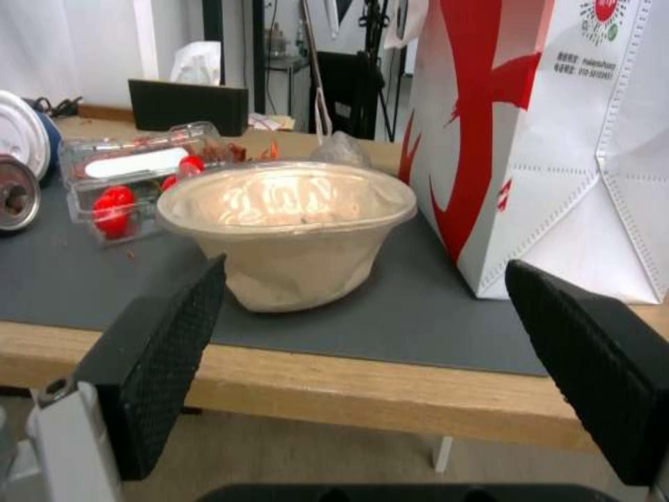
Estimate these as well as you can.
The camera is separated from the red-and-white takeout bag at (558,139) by 27.7 centimeters.
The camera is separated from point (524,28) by 25.7 centimeters.
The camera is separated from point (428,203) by 42.3 centimeters.
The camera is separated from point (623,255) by 31.8 centimeters.
